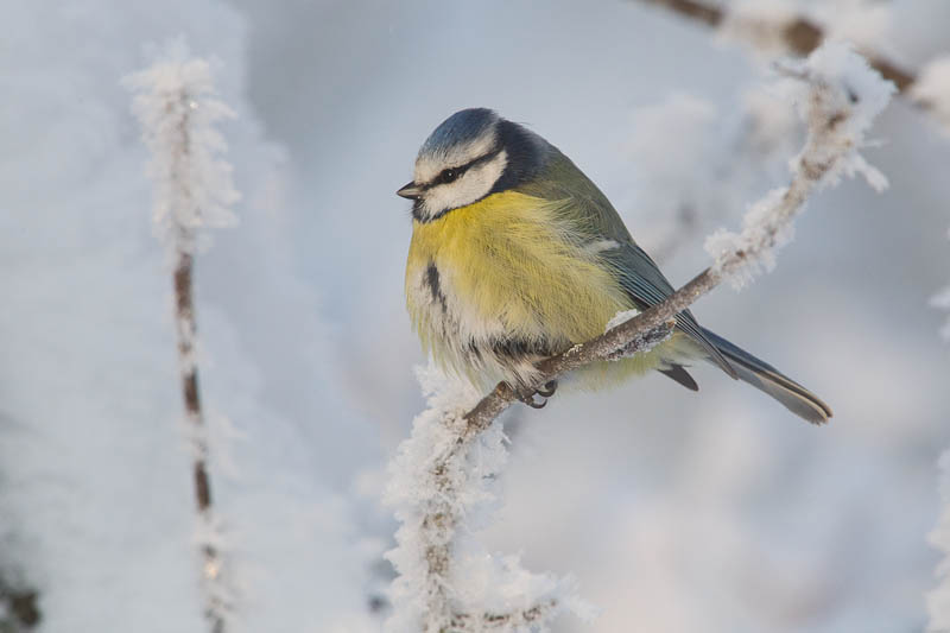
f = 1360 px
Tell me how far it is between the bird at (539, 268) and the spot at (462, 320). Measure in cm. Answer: 2.3 cm
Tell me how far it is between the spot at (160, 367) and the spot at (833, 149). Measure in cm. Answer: 17.2 cm
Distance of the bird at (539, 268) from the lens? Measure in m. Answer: 0.336 m
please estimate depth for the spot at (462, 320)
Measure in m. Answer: 0.339 m
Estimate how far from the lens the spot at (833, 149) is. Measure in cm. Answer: 20.1 cm
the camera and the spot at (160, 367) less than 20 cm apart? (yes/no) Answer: no
